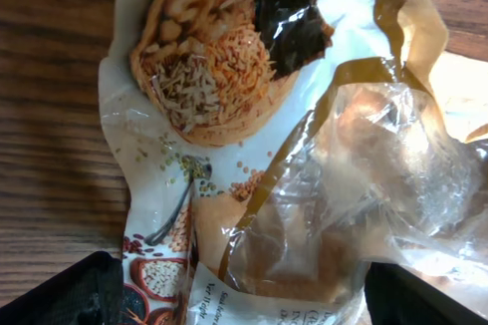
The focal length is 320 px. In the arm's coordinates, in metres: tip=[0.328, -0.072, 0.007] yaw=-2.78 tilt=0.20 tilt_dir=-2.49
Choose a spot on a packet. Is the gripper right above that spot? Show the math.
Packet: at (303, 176)
Where the gripper would land: (237, 270)
Gap right in the image ≈ 0.021 m
Gap up in the image ≈ 0.026 m
Image right, in the arm's axes = (cos(yaw), sin(yaw)) = (cos(-2.78), sin(-2.78)) = (-0.935, -0.354)
Image up, in the arm's axes = (-sin(yaw), cos(yaw)) = (0.354, -0.935)
Move = gap right · image right + gap up · image up = 0.021 · (-0.935, -0.354) + 0.026 · (0.354, -0.935) = (-0.010, -0.032) m
New position = tip + move = (0.328, -0.072) + (-0.010, -0.032) = (0.318, -0.104) m
Distance to move = √((-0.010)² + (-0.032)²) = 0.034 m
Lined up (within 0.02 m)? 0.034 ≥ 0.02, so no
